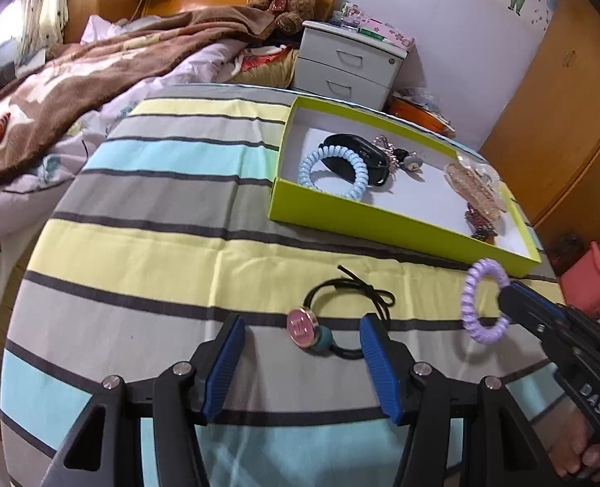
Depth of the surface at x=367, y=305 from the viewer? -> approximately 14.7cm
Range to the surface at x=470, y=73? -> approximately 89.1cm
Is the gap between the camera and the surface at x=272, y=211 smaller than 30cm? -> yes
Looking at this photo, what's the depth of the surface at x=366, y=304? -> approximately 14.7cm
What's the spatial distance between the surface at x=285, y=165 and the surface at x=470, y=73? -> approximately 141.9cm
